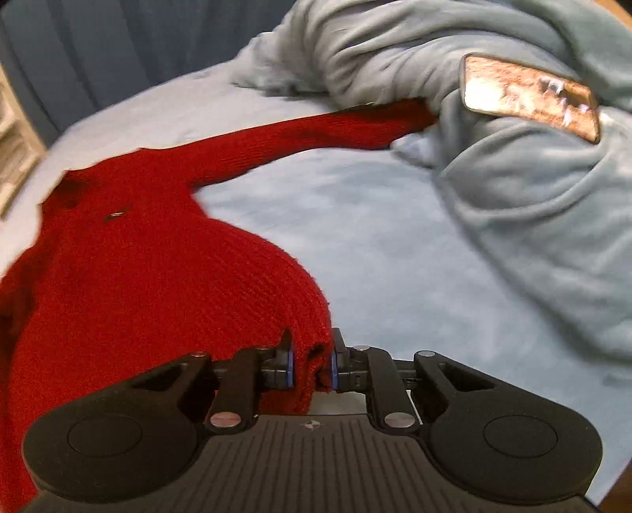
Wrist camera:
the point at (185, 64)/the point at (150, 394) closer to camera:
The point at (150, 394).
the point at (502, 145)/the point at (328, 103) closer to camera:
The point at (502, 145).
the point at (137, 145)/the point at (538, 252) closer to camera:
The point at (538, 252).
distance from camera to the point at (446, 236):
0.295 meters.
dist the point at (328, 103) to the point at (185, 64):
0.797 meters.
